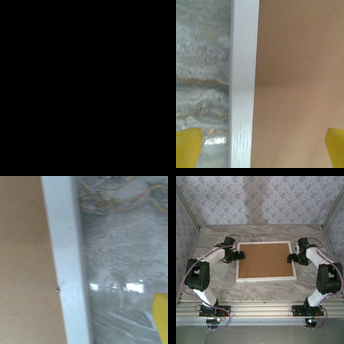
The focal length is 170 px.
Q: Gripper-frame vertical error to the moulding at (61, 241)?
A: 0.6 inches up
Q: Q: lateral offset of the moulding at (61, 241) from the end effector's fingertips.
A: 0.2 inches to the left
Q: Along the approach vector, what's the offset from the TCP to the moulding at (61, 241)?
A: 1.6 inches
